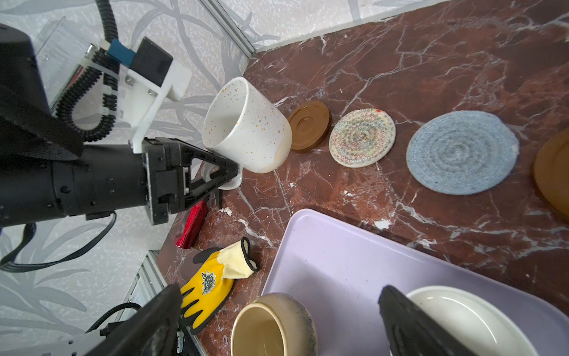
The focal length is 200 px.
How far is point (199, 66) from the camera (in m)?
0.638
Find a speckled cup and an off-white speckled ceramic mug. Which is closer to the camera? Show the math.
Speckled cup: at (255, 333), depth ≈ 26.9 cm
Off-white speckled ceramic mug: at (246, 132), depth ≈ 22.1 cm
Depths: 22.1 < 26.9
Closer to the camera: off-white speckled ceramic mug
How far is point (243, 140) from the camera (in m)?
0.224
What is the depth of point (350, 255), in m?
0.288
